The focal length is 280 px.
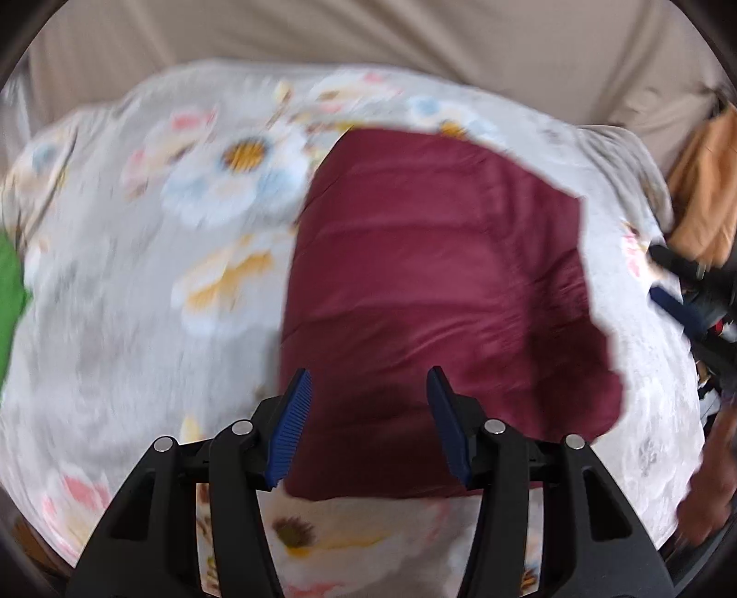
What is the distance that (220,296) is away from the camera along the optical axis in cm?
25.3

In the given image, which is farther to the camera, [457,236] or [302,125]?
[302,125]

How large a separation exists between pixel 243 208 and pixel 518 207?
292 mm

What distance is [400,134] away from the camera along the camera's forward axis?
0.642 ft

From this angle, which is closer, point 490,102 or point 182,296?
point 182,296

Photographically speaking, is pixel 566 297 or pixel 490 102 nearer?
pixel 566 297

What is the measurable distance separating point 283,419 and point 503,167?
0.730 feet

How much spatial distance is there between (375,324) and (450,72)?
54.2 centimetres

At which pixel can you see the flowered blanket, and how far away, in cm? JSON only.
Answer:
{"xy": [137, 275], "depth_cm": 25.8}

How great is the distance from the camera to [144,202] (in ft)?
1.006

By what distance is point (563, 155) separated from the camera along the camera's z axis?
0.383 metres

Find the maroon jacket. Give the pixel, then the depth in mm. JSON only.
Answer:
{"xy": [438, 284], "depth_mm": 162}

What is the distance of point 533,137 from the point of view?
15.27 inches

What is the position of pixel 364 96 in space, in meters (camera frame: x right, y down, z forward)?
(-0.005, -0.327, 0.373)

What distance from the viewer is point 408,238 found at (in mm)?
170

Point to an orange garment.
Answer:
[704,192]

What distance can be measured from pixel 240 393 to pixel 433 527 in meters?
0.199

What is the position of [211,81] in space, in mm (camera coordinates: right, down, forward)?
(-305, -422, 362)

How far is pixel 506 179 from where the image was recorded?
7.33 inches

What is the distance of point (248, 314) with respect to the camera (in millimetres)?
245
